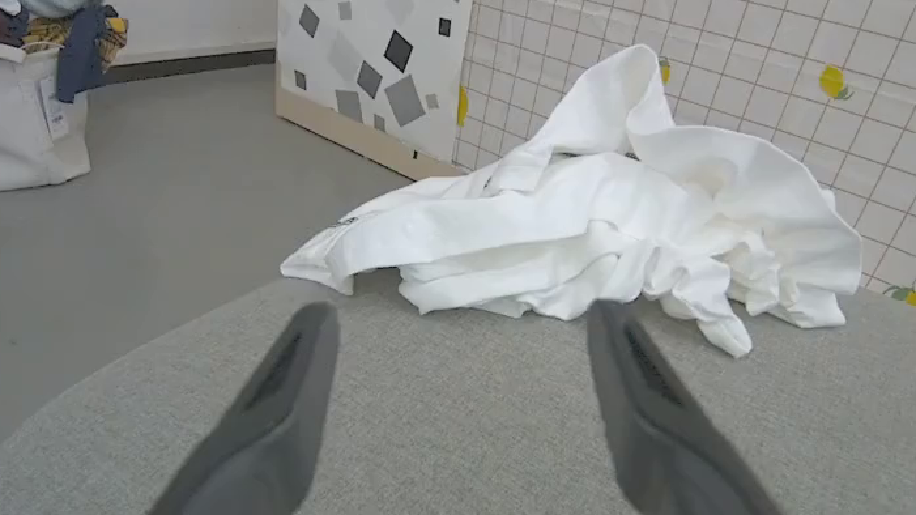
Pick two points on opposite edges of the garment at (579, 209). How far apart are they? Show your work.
Actual size: about 14.9 cm
Endpoints: (564, 319), (600, 63)
Size in pixels = sqrt((600 - 564)^2 + (319 - 63)^2) = 259 px
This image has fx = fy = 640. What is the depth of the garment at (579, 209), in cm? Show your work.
Distance from the camera = focal length * actual size / size in pixels = 640 * 14.9 / 259 = 36.8 cm
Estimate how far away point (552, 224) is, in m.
0.348
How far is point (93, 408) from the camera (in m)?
0.306
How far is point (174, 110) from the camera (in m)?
1.619
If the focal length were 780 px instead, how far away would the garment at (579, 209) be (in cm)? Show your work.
Distance from the camera = focal length * actual size / size in pixels = 780 * 14.9 / 259 = 44.9 cm
